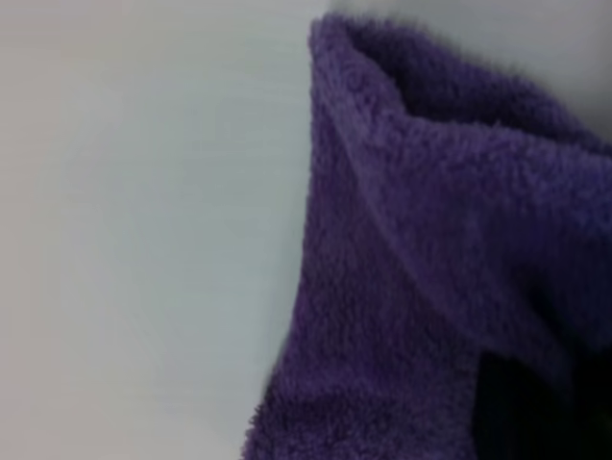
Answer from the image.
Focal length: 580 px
Query: Does the point at (322, 146) fall at a range of less than 0.064 m from the camera?
Result: No
Query: I'd like the distance from the camera to the point at (227, 119). Answer in a sentence.
Result: It's 0.124 m away.
Query: Distance from camera to the point at (46, 134) minus distance to the point at (452, 94): what is it? Tell me briefly.
Result: About 0.021 m further away.
Query: Give me the range from the camera to the point at (138, 72). Answer in a sentence.
Result: I'd estimate 0.126 m.
Query: I'd like the distance from the camera to the point at (148, 202). Tell me briefly.
Result: Somewhere near 0.135 m.
